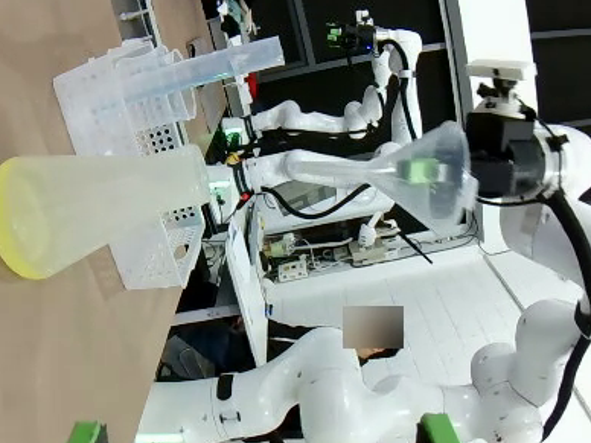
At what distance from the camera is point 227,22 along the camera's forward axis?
12.171ft

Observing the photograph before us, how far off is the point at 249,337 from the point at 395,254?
3265 mm

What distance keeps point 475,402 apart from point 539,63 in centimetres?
420.3

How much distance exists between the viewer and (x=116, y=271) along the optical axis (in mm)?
622

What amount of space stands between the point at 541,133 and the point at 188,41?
1700 mm

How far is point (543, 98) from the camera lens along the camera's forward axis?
4410 millimetres

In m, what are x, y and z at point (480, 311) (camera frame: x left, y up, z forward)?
(-1.511, -0.704, 4.276)

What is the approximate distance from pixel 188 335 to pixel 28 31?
82.68 inches

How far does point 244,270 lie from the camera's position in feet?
7.175

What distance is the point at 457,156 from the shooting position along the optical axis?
447 mm

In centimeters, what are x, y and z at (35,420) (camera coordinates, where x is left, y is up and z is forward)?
(20.2, -15.3, 37.6)

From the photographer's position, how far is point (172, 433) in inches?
32.84

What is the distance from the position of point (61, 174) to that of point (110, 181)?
4.1cm

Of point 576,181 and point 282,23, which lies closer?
point 576,181

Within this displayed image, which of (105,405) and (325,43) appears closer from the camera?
(105,405)

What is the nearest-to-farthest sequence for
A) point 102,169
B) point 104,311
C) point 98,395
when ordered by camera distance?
point 102,169 < point 98,395 < point 104,311

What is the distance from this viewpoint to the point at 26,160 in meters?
0.406

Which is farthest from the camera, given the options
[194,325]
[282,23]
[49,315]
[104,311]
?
[282,23]

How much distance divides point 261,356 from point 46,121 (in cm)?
186.4

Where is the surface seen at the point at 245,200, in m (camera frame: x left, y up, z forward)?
(0.185, 0.082, 2.074)

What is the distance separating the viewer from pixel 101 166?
1.295 feet

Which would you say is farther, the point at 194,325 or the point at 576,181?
the point at 194,325

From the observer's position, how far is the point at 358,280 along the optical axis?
5028 millimetres
